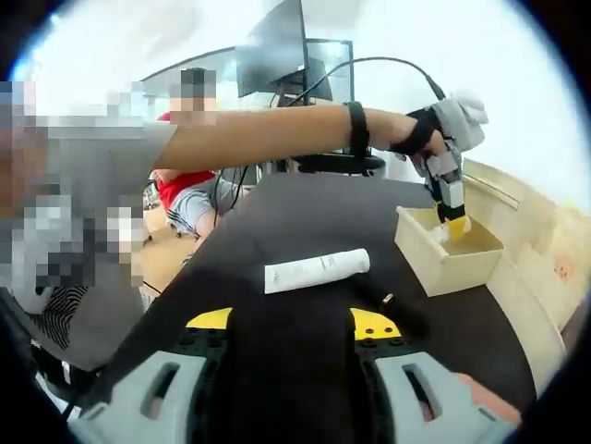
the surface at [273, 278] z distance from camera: 19.8 centimeters
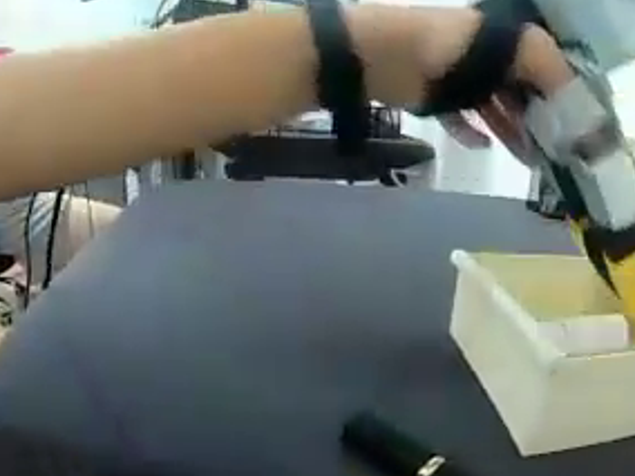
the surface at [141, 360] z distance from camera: 24.6 centimeters
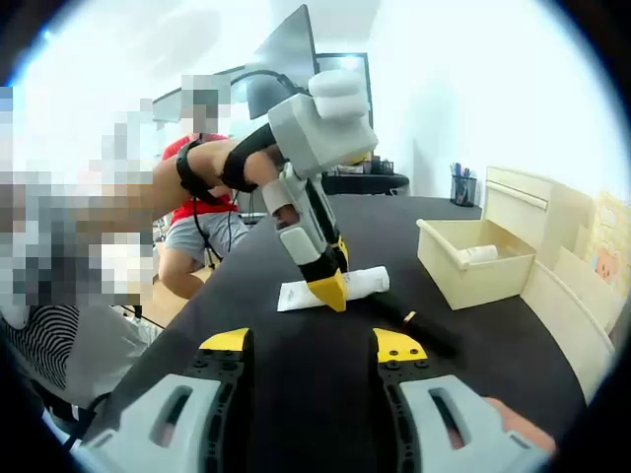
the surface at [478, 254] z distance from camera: 22.0 centimeters
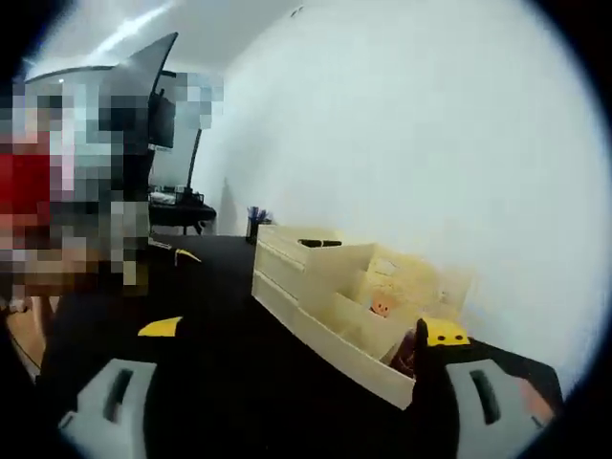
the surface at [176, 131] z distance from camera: 185.9 centimeters
